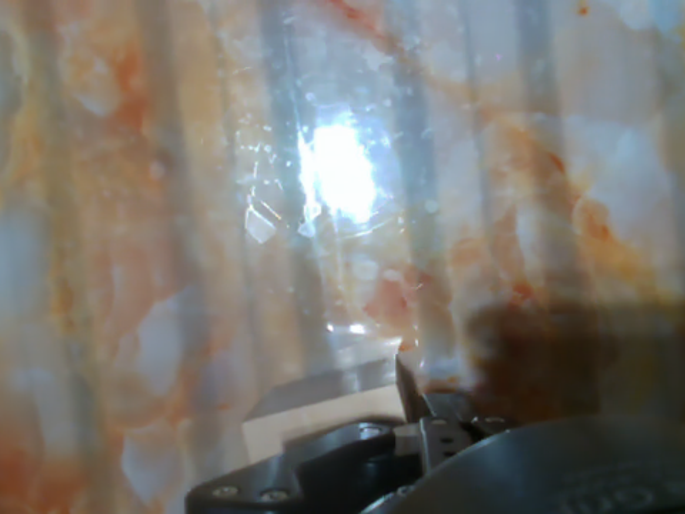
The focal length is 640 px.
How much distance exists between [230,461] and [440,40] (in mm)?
172

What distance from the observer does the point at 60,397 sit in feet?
0.812

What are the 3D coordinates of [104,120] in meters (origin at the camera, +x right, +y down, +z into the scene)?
(-0.089, -0.051, 0.243)

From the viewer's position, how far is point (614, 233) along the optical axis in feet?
0.742

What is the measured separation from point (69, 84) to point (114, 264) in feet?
0.230

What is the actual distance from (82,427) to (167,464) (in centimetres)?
3.6

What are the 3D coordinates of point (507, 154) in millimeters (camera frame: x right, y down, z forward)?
(58, -36, 229)

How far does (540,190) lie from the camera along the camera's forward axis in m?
0.228

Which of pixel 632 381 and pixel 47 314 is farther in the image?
pixel 47 314

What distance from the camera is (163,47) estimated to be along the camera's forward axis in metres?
0.240

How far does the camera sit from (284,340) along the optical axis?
0.238 metres

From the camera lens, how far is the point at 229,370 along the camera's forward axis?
24.1 centimetres

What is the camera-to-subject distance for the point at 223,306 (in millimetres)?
240

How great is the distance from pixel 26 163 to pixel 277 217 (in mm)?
99

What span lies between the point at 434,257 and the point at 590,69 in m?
0.084

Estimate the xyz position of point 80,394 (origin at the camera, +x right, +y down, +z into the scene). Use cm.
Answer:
(-10.0, 5.3, 24.7)

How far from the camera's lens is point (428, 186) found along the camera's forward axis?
0.232m

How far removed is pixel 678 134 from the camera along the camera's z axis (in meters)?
0.224

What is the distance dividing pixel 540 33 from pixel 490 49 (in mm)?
18
